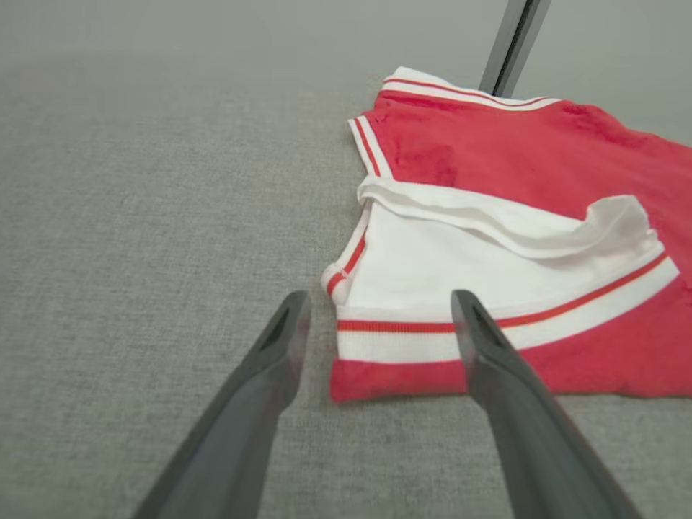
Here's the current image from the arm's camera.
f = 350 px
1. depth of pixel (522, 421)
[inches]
2.4 in
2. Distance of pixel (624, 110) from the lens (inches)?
25.2 in
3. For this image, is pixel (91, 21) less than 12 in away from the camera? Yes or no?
no
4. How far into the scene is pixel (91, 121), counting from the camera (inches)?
9.5 in
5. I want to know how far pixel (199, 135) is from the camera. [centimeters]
23.2 cm
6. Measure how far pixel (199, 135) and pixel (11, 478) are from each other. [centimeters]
18.9 cm
